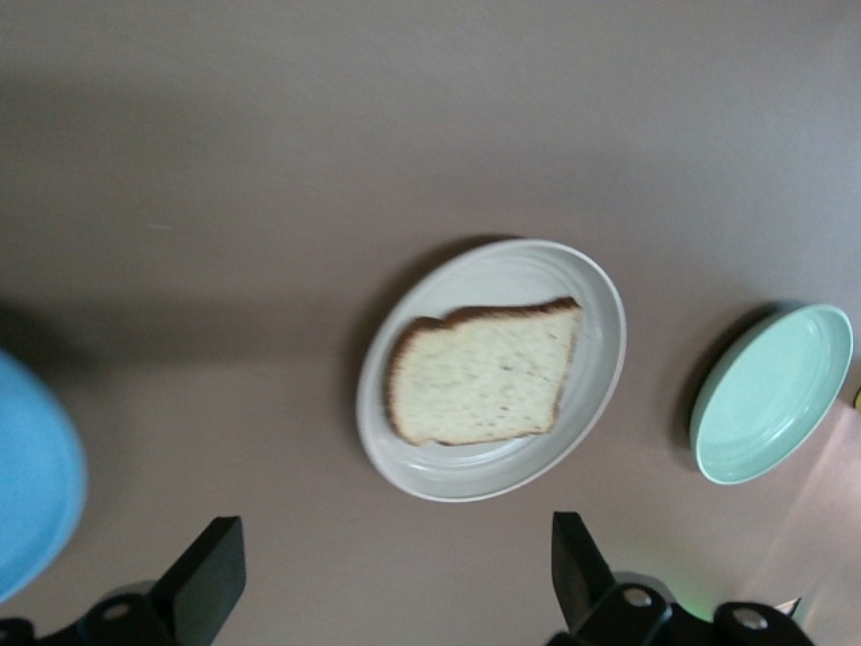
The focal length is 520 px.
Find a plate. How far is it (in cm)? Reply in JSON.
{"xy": [513, 272], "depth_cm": 33.9}
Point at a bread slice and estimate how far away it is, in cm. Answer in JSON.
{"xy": [476, 376], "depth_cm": 35.3}
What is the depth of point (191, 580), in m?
0.12
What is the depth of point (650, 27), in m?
0.31
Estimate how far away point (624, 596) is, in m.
0.10
